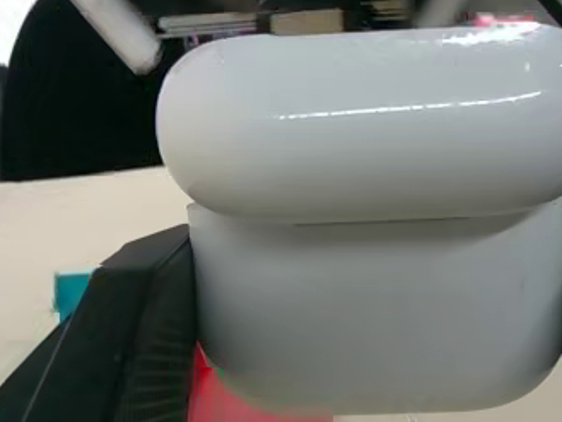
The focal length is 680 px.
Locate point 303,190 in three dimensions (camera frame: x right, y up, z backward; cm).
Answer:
(0.3, 0.2, -7.7)

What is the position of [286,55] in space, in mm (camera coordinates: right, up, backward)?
(1, 19, -81)

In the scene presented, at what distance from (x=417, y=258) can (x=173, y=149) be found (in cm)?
3.2

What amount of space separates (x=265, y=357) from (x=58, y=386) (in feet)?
0.097

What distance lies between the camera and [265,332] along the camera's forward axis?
0.288 ft

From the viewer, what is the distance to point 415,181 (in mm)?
76

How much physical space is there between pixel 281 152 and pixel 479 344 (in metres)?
0.035

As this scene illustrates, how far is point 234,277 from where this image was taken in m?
0.087

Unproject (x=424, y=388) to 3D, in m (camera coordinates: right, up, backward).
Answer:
(0.018, -0.023, -0.086)

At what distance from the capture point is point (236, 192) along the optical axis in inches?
3.10

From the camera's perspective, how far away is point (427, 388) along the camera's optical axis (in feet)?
0.283

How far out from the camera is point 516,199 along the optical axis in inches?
3.01

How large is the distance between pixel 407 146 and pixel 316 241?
0.057 feet

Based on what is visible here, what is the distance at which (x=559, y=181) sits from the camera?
7.6cm

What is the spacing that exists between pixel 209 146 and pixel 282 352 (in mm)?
29

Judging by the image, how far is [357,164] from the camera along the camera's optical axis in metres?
0.075

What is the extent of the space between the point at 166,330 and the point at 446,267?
0.034 metres

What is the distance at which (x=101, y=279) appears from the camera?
8.1 centimetres
